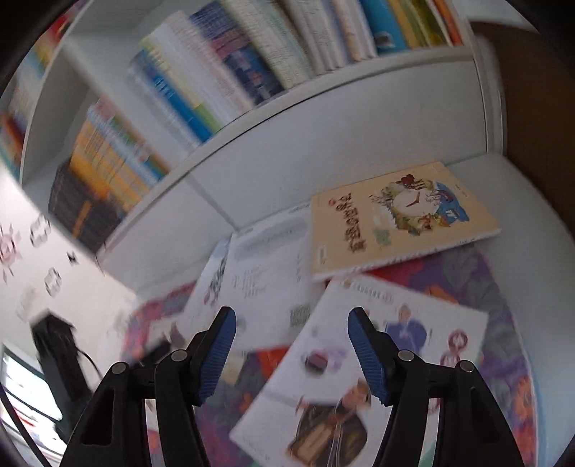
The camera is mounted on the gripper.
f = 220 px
The camera's distance to the white bookshelf seen at x=252, y=144 is greater than its distance to the white illustrated book seen at x=323, y=388 by 3.9 in.
The range from the camera to the point at x=446, y=161 is 10.4 in.
The point at x=467, y=306 lies at a distance from the white illustrated book seen at x=323, y=388 of about 6.0 in.
The distance from the camera to the point at x=467, y=306 is 6.0 in.
Out of the point at x=274, y=214 and the point at x=385, y=101, the one further from the camera is the point at x=274, y=214.
Measured from the camera, the point at x=297, y=320 is 9.2 in away.
Of the point at x=338, y=413 and the point at x=452, y=108, the lower depth value goes to the point at x=338, y=413.
